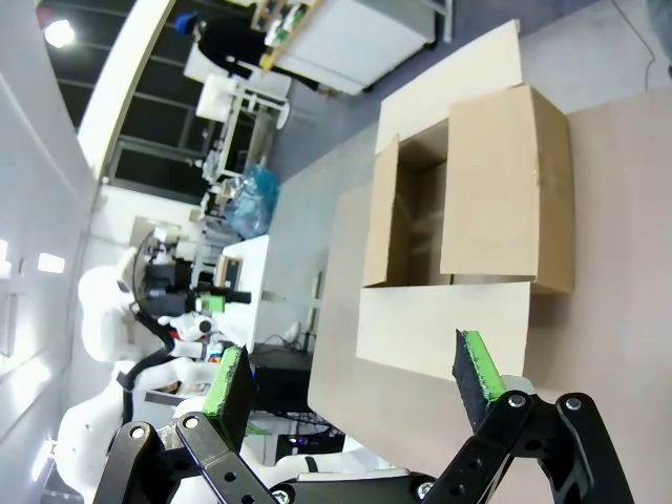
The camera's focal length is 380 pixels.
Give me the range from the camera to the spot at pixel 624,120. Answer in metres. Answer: 0.362
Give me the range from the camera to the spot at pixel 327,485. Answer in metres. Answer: 0.080
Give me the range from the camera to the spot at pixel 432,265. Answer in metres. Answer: 0.689
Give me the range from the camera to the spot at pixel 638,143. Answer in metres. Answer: 0.342
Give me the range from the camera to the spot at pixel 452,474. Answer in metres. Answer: 0.072
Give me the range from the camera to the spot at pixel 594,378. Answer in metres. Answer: 0.355
